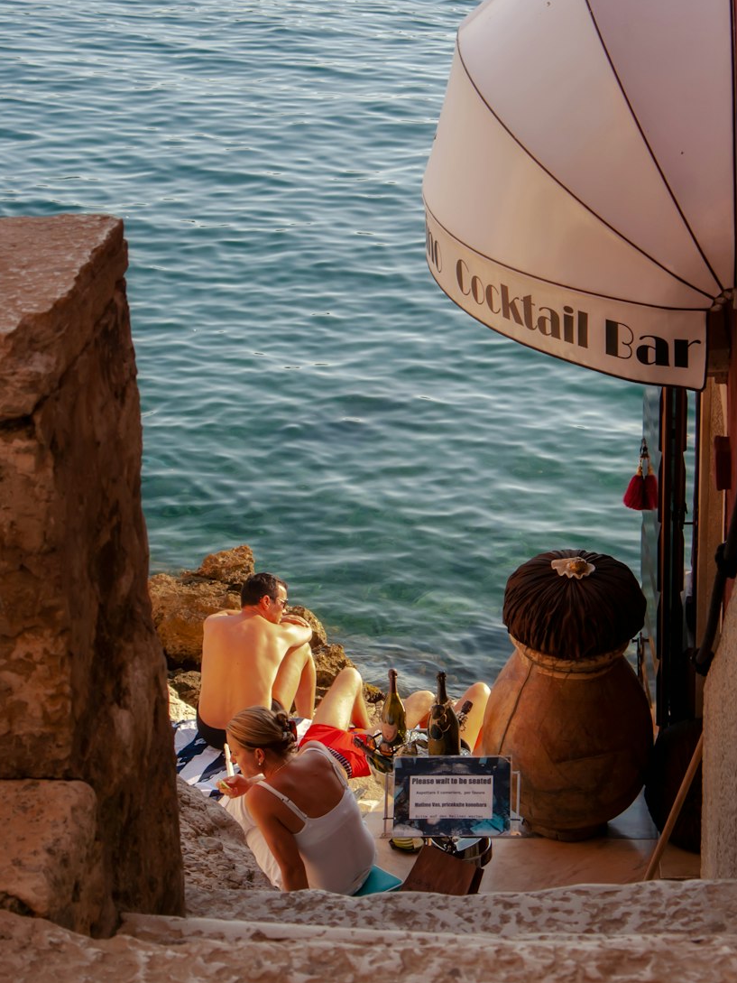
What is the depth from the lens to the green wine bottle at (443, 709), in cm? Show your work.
Opposite edges: (442, 671), (444, 755)
Physical size across the line of sight ≈ 33.2 cm
Apparent size = √((444 - 442)² + (755 - 671)²) = 84 px
Focal length ≈ 1390 px
Depth = focal length × physical size / apparent size = 1390 × 33.2 / 84 = 549.4 cm
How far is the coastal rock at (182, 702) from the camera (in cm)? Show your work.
Opposite edges: (181, 673), (183, 722)
Physical size across the line of sight ≈ 26.8 cm
Apparent size = √((183 - 181)² + (722 - 673)²) = 49 px
Depth = focal length × physical size / apparent size = 1390 × 26.8 / 49 = 760.2 cm
